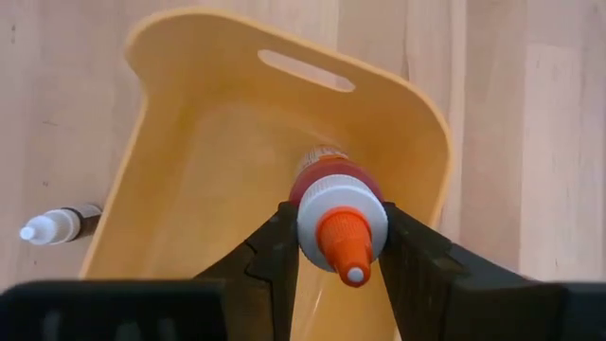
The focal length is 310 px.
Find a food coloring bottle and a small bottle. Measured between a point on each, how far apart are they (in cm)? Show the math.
Food coloring bottle: at (338, 213), depth ≈ 9.0 cm
Small bottle: at (57, 225), depth ≈ 15.2 cm
Offset across the image ≈ 13.3 cm
Depth offset = 15.2 - 9.0 = 6.2 cm
Straight-line distance = sqrt(offset across the image^2 + depth offset^2) = sqrt(13.3^2 + 6.2^2) = 14.7 cm
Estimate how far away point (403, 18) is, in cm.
21.5
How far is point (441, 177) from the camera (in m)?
0.131
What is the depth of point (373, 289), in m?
0.156
